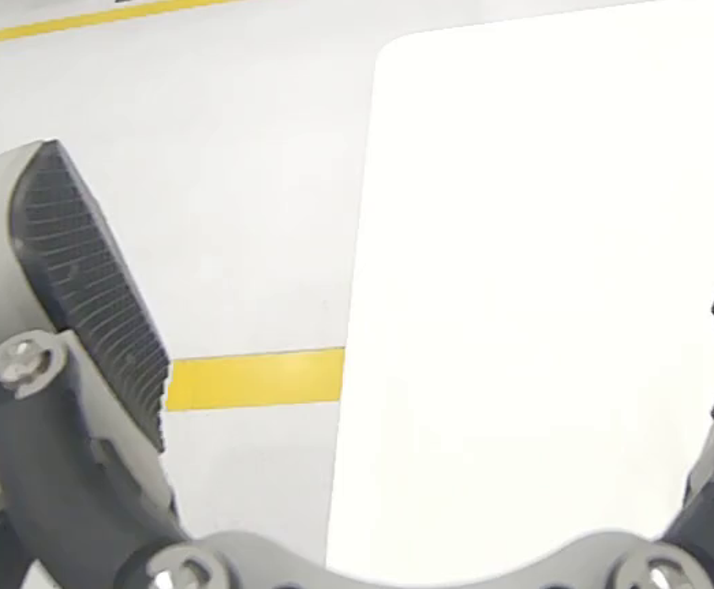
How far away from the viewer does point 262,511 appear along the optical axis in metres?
1.053

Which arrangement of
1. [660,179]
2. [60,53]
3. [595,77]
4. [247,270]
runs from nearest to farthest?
1. [660,179]
2. [595,77]
3. [247,270]
4. [60,53]

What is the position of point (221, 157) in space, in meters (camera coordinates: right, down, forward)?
(-0.328, -0.330, 1.597)

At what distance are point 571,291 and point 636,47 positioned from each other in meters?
0.206

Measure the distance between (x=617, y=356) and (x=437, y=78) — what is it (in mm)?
239

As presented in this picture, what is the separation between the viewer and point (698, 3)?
0.420m

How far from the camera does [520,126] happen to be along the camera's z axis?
39.7cm

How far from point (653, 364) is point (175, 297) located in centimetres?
118.2

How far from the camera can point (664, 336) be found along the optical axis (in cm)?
29.9

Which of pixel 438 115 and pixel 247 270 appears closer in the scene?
pixel 438 115

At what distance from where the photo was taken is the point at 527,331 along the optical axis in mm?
320

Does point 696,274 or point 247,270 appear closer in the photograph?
point 696,274

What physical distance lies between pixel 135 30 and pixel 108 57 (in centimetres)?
14.6

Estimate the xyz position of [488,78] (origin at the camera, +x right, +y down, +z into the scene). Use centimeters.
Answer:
(9.0, -14.8, 43.0)

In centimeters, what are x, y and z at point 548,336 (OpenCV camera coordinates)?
(9.2, 2.1, 31.5)

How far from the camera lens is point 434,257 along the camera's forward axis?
1.176ft

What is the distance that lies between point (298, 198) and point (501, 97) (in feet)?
3.464

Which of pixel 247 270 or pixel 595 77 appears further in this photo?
pixel 247 270

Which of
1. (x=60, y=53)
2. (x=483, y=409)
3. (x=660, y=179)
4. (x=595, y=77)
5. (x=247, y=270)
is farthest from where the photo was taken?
(x=60, y=53)

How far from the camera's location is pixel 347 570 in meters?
0.283

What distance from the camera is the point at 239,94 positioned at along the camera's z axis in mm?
1734

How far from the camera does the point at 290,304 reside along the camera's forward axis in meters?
1.284

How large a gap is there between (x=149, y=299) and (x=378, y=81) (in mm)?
1026
